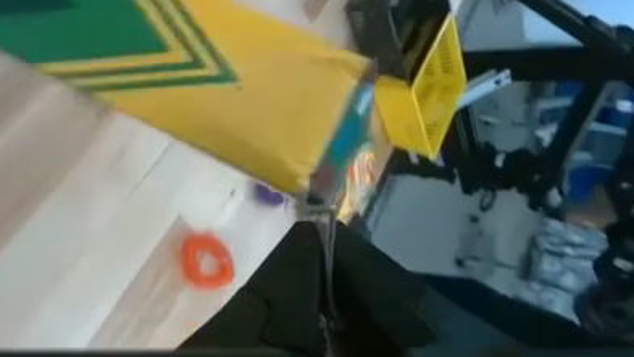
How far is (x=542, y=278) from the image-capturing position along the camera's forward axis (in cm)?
359.4

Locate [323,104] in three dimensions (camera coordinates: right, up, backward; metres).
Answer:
(0.001, 0.014, -0.098)

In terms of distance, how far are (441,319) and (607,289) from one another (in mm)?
815

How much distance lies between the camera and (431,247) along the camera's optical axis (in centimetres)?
337.6

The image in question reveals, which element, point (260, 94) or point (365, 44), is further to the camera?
point (365, 44)

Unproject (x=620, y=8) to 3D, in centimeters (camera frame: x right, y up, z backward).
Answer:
(207.7, 116.8, -368.8)

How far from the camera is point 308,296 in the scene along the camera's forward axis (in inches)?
2.87

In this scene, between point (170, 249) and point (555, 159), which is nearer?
point (170, 249)

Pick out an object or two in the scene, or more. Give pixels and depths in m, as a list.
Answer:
- held crayon box (141,58): 0.096 m

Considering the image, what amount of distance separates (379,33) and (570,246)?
345.6 centimetres

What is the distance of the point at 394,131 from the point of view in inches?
25.29

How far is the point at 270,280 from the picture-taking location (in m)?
0.077

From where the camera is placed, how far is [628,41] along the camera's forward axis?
623mm

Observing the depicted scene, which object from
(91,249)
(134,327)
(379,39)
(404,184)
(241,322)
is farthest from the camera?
(404,184)

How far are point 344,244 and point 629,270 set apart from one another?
78.3 cm

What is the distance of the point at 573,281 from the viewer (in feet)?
11.612

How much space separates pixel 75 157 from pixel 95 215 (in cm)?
4.0

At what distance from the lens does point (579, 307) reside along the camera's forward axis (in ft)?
2.653
